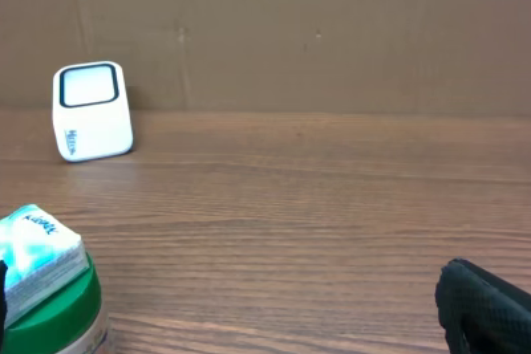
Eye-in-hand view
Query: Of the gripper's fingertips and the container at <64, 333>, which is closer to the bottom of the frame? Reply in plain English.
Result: The container at <64, 333> is nearer the bottom of the frame than the gripper's fingertips.
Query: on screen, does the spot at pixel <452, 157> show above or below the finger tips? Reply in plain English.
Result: In the photo, the spot at pixel <452, 157> is above the finger tips.
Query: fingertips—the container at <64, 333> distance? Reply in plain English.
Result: Measured from the fingertips, the container at <64, 333> is 0.173 metres away.
